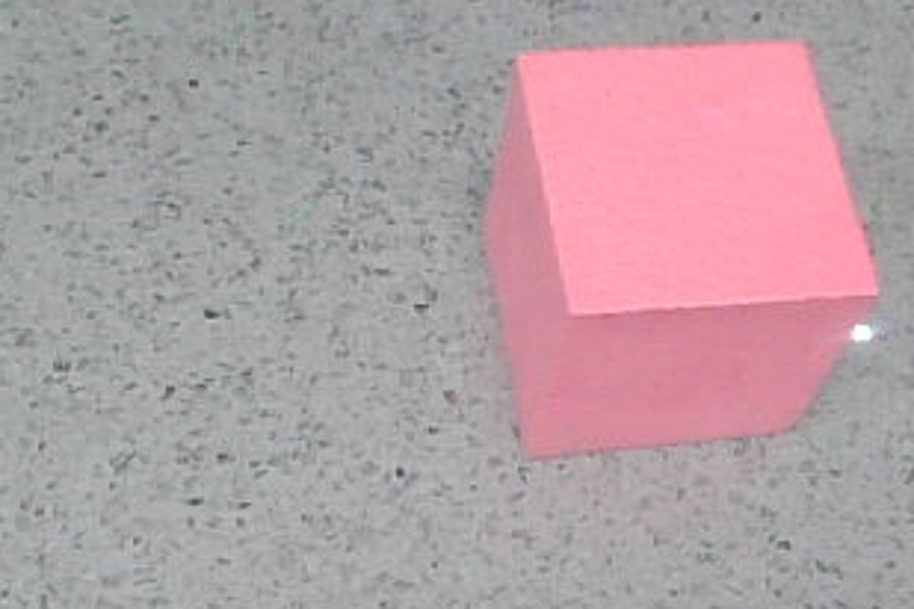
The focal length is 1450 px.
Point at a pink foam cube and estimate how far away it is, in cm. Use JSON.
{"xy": [681, 264], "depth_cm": 26.2}
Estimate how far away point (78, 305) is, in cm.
30.4
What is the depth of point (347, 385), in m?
0.305
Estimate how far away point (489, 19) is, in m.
0.353
